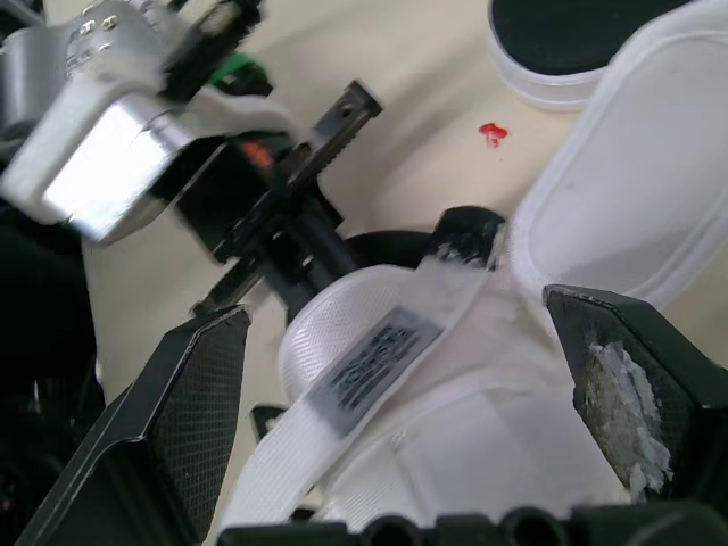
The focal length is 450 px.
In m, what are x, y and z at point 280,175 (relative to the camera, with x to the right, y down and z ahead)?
(-0.030, -0.036, 0.157)

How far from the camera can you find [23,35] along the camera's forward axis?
144mm

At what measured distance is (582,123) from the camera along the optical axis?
0.121 metres

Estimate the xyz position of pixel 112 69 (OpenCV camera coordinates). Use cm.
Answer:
(-6.2, -5.1, 10.7)

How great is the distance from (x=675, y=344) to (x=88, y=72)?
134 mm

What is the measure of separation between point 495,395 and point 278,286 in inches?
3.55

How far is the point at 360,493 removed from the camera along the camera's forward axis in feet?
0.329

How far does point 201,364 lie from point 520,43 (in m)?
0.185

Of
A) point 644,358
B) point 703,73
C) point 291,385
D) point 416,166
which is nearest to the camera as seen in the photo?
point 644,358

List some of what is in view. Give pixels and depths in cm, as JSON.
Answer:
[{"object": "labelled strap", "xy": [375, 360], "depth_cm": 11.9}]

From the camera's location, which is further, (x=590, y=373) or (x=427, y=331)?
(x=427, y=331)

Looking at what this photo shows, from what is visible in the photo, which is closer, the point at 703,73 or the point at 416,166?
the point at 703,73

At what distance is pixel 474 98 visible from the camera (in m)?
0.207

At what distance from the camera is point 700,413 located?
59 mm

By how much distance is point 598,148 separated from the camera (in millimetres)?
117

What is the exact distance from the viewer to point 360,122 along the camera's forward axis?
154mm

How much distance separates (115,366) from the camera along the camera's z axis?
0.257 m

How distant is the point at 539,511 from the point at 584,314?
4.1 cm
